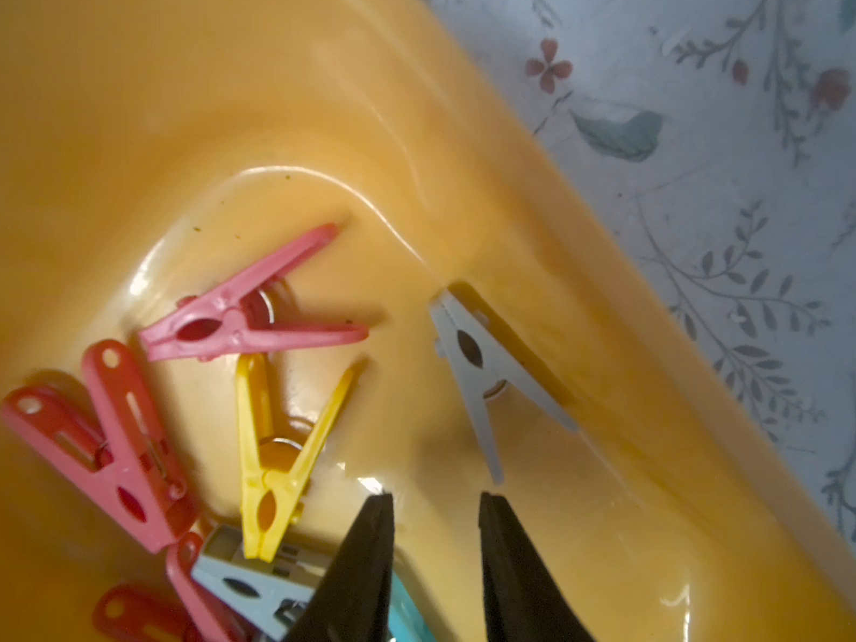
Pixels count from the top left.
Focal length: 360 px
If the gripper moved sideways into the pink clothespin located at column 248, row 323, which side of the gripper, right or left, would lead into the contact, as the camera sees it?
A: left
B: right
A
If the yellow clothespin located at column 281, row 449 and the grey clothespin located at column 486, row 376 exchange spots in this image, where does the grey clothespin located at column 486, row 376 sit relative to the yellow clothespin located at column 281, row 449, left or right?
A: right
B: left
B
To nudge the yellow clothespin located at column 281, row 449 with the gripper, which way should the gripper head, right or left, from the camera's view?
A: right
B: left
B
